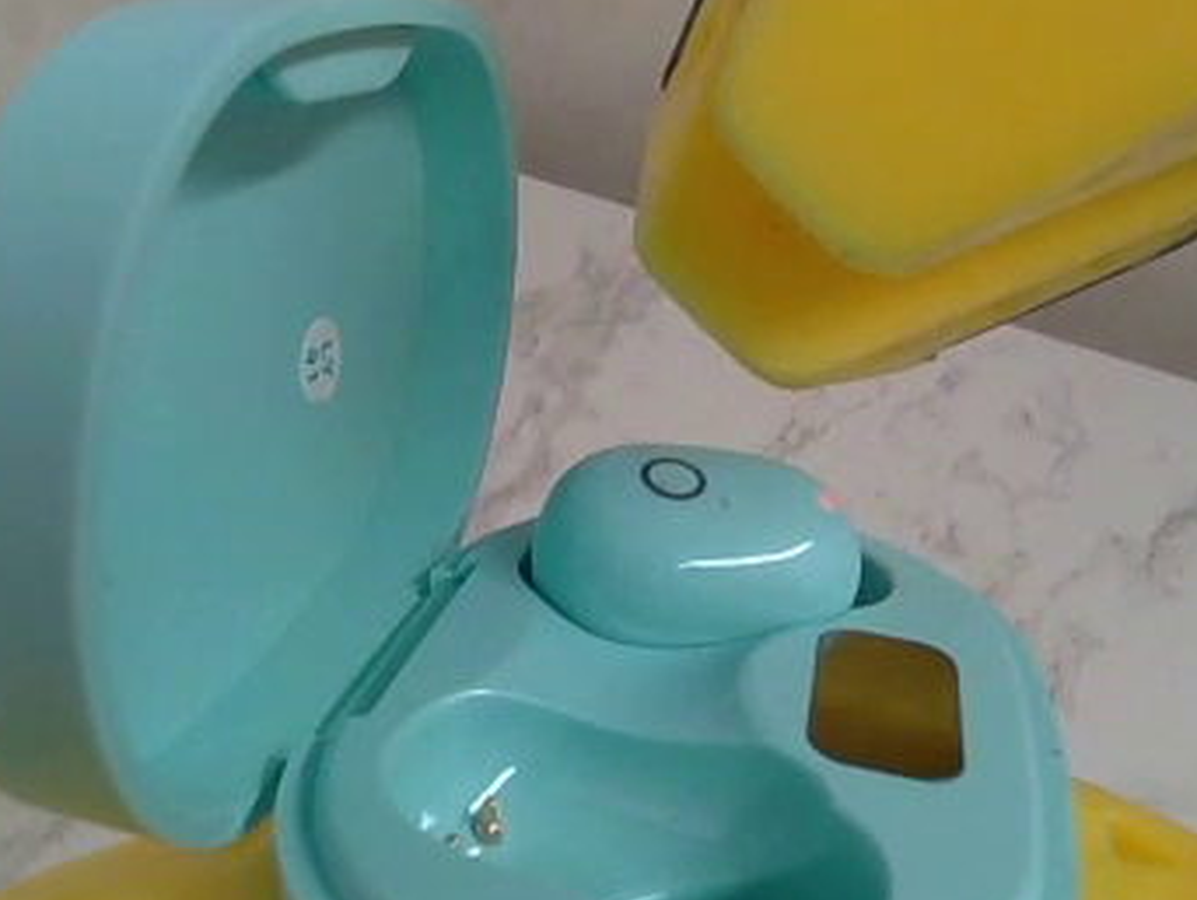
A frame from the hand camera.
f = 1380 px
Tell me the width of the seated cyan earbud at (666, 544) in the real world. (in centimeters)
2.2
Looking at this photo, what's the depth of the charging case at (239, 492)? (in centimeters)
7.9
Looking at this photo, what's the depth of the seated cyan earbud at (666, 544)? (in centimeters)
8.7
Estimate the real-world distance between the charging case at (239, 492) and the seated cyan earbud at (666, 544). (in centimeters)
2.6
